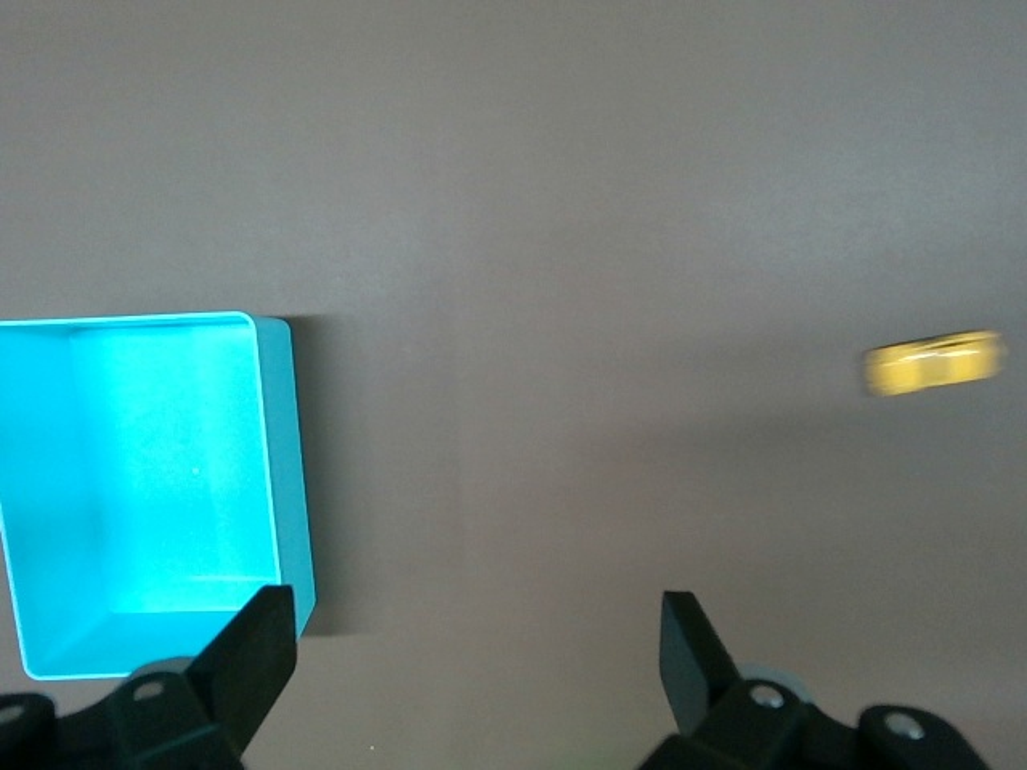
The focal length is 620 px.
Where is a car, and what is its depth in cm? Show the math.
Position in the image: (934, 364)
Edges: (929, 339), (937, 388)
Span in pixels = √((937 - 929)² + (388 - 339)²) = 50 px
Physical span ≈ 4.9 cm
Distance = focal length · physical span / span in pixels = 620 · 4.9 / 50 = 60.8 cm
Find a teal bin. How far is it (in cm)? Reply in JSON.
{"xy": [286, 466], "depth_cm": 57.9}
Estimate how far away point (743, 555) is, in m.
0.633
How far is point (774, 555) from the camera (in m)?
0.633
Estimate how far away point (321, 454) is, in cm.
62.3
